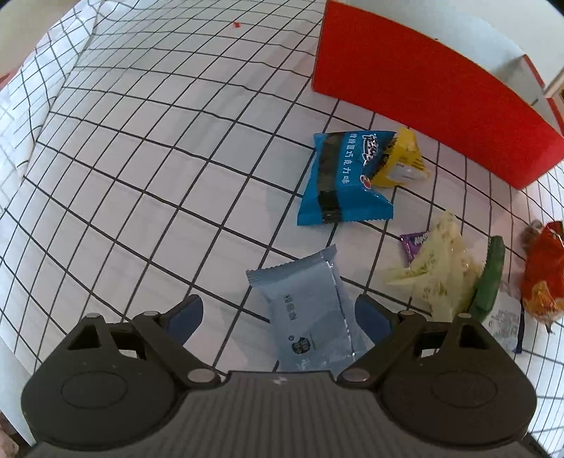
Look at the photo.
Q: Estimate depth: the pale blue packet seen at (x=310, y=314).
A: 15.7 centimeters
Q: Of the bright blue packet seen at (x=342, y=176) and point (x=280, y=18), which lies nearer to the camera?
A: the bright blue packet seen at (x=342, y=176)
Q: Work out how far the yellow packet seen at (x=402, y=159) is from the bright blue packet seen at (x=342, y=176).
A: 5.5 centimeters
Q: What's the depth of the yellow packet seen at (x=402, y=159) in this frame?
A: 17.7 centimeters
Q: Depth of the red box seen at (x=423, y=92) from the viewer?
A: 18.1 centimeters
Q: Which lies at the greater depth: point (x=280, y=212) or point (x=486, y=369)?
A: point (x=280, y=212)
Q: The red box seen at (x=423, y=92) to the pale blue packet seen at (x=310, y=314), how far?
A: 20.6 centimeters
